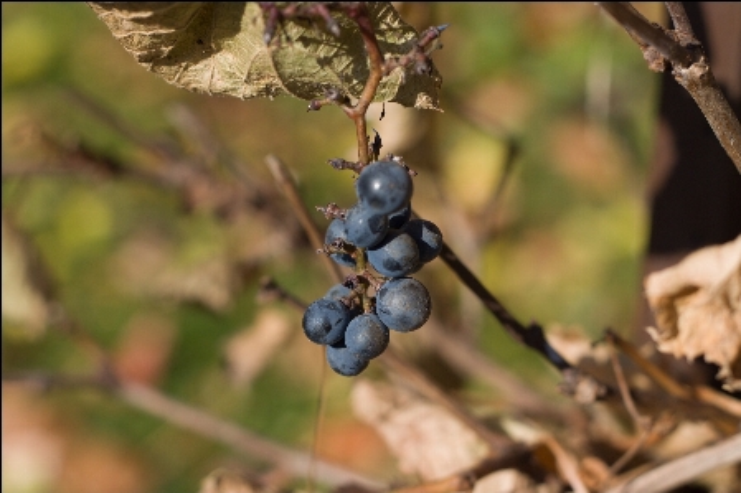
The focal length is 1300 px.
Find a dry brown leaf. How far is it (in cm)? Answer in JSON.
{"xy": [416, 431], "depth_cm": 40.2}
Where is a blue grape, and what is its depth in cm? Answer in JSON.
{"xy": [383, 187], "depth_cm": 26.7}
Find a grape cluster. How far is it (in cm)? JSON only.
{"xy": [390, 262], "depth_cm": 28.0}
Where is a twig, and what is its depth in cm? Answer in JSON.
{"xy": [527, 333], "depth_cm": 34.4}
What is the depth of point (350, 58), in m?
0.296
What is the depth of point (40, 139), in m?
0.509
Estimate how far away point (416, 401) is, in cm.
41.9
